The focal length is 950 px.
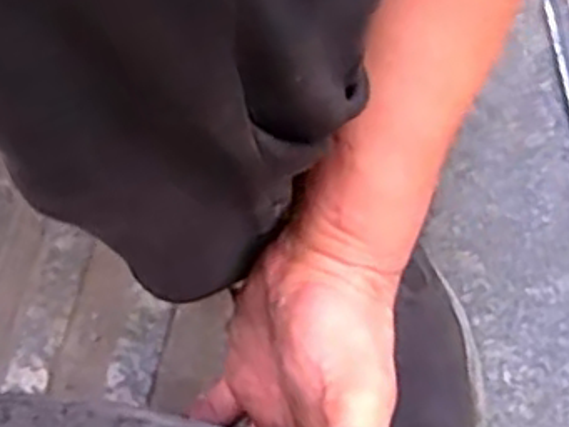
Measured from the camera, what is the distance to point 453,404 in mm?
481

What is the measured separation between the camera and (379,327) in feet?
1.313

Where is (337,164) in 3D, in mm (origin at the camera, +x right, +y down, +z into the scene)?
(23, -20, 397)

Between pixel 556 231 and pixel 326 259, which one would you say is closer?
pixel 326 259

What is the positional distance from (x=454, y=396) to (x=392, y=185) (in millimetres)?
144

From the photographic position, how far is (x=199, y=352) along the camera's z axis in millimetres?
555

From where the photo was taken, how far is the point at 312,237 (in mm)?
411

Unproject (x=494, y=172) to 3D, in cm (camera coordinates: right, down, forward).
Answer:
(13.1, -2.5, 58.2)

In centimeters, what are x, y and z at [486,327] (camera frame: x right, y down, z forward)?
(11.6, 6.6, 53.7)

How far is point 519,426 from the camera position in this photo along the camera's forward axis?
509 millimetres

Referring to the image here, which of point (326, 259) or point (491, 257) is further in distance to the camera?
point (491, 257)

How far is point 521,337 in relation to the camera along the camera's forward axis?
53.1 cm

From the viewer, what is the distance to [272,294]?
0.421 metres

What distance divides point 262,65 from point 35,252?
0.425 meters

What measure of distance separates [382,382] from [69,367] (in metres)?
0.246

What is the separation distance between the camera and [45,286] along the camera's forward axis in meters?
0.596

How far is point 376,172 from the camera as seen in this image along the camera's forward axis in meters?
0.391

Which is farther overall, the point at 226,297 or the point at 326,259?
the point at 226,297

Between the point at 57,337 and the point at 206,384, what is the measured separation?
0.098m

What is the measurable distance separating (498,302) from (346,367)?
0.614 ft

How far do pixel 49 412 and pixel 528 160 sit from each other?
0.325 m
